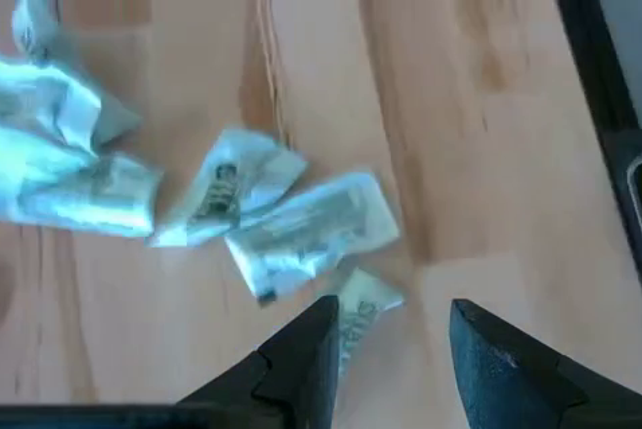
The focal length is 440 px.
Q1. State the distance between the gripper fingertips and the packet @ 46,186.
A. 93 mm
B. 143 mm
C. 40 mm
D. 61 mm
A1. B. 143 mm

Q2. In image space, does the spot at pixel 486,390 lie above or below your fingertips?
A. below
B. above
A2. A. below

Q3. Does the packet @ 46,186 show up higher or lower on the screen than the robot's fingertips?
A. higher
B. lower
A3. A. higher

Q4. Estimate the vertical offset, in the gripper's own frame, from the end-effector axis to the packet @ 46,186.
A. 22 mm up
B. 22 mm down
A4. A. 22 mm up

